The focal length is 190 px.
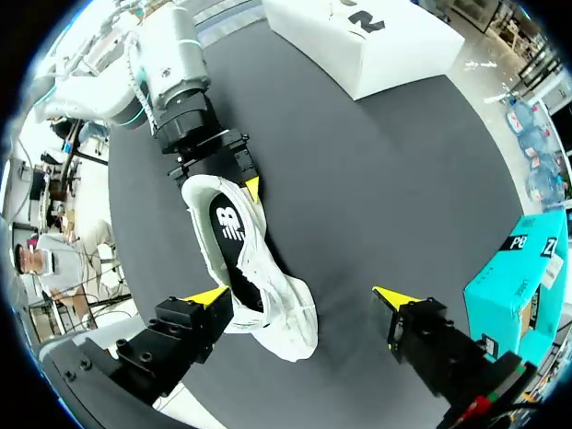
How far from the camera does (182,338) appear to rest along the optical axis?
0.056 m

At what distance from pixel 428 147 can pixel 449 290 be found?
0.260 meters

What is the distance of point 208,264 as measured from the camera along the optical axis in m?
0.216

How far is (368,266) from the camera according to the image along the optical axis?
26.5 centimetres

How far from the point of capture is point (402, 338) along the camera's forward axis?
6.3cm

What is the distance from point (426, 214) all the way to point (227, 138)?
324 mm

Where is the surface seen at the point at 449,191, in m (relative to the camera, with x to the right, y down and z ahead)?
(0.282, -0.043, 0.247)

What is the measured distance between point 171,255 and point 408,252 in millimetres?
428

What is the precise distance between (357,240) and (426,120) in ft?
0.896

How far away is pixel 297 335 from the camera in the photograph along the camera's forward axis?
219 millimetres

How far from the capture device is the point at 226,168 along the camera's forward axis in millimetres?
326

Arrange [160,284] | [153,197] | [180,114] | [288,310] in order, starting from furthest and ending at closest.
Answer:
[153,197] > [160,284] > [288,310] > [180,114]

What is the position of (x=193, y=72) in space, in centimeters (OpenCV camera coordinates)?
(-12.9, -19.2, 18.7)

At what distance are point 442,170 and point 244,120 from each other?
37.6 centimetres

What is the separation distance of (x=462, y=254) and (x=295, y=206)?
0.315 m

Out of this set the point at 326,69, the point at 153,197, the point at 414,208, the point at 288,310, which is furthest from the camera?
the point at 153,197

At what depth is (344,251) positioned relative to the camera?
0.275 m

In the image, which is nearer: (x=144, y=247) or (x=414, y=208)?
(x=414, y=208)

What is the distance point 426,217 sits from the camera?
0.254m

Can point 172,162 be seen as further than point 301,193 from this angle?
Yes

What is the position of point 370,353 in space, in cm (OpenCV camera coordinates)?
(14.1, 24.1, 24.5)

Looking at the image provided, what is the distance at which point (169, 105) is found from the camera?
199mm
